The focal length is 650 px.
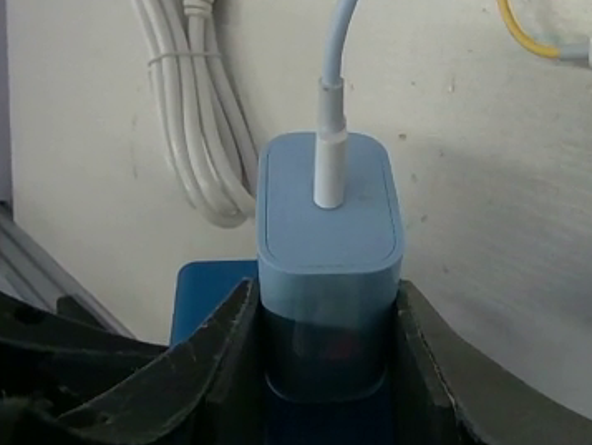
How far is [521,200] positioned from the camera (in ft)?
0.68

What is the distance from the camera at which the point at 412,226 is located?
0.24 meters

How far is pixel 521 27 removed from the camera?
0.652 feet

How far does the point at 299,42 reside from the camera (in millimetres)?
284

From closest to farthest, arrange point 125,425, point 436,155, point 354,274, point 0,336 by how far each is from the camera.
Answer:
point 125,425 < point 354,274 < point 0,336 < point 436,155

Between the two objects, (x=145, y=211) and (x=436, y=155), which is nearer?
(x=436, y=155)

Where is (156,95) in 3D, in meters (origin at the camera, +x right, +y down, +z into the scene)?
(-0.064, -0.059, 0.306)

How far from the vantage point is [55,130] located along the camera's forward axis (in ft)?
1.75

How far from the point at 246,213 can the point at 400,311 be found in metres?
0.18

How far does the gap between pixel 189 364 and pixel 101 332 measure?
0.13 metres

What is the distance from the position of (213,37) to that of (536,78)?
17.5cm

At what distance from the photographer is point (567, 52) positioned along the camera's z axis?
180 mm

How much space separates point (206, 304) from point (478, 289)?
0.346 ft

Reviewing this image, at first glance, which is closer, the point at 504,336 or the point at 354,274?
the point at 354,274

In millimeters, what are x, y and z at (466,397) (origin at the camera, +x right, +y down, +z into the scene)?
(21, 22, 79)

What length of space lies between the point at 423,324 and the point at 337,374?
2.7 cm

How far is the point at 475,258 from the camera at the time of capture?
224 mm

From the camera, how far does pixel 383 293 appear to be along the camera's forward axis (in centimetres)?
11.8

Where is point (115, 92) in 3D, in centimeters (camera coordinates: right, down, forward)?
(-11.9, -8.6, 43.6)

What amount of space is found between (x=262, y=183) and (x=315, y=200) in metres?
0.01

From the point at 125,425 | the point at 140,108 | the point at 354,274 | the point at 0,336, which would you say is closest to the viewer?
the point at 125,425

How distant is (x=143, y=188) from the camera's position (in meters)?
0.42

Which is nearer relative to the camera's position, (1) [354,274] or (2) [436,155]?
(1) [354,274]
